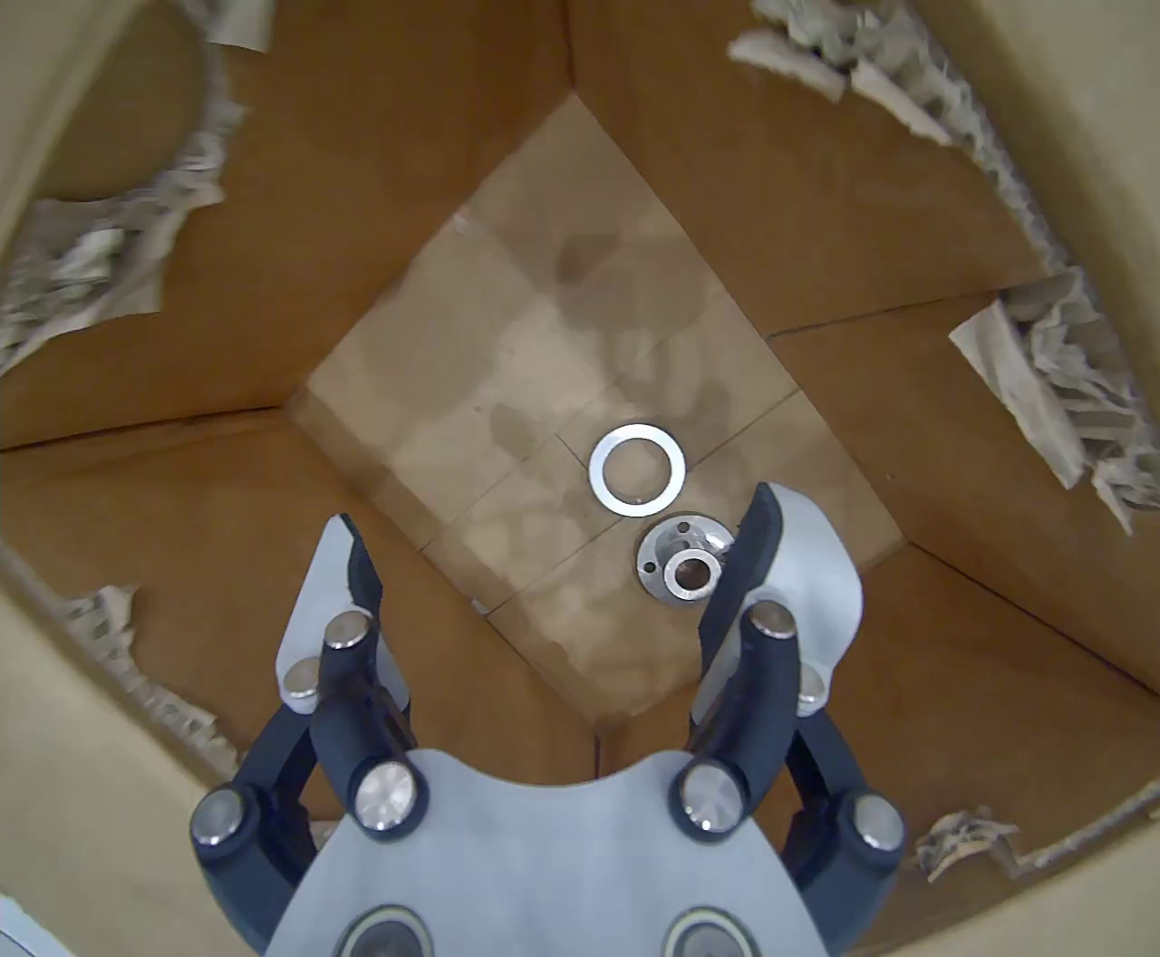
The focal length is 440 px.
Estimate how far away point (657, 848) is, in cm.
5.7
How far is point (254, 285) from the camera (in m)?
0.159
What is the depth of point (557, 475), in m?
0.253
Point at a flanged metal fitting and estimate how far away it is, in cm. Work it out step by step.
Position in the image: (671, 545)
Endpoints: (663, 602), (697, 514)
Apparent size = √((697 - 663)² + (602 - 514)²) = 94 px
Actual size ≈ 5.5 cm
Depth = focal length · actual size / apparent size = 440 · 5.5 / 94 = 25.7 cm
